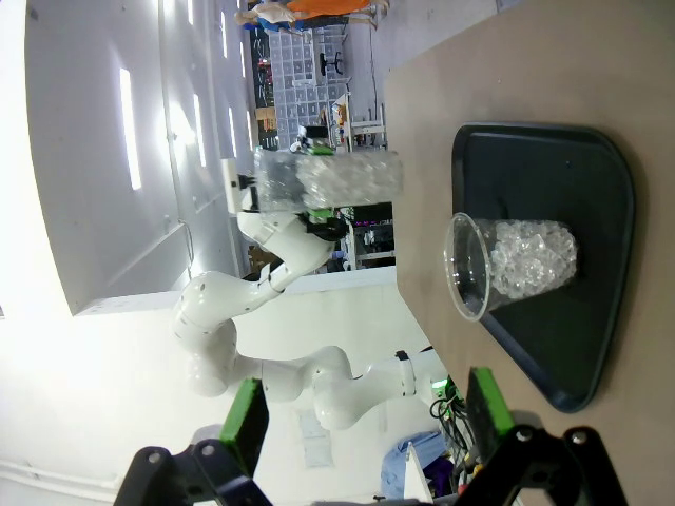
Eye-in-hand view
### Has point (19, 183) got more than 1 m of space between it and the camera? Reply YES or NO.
YES

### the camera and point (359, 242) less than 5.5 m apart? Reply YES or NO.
YES

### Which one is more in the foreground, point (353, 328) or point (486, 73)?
point (486, 73)

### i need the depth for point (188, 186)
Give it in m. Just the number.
4.16

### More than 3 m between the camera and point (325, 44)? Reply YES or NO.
YES

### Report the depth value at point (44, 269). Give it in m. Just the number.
1.69

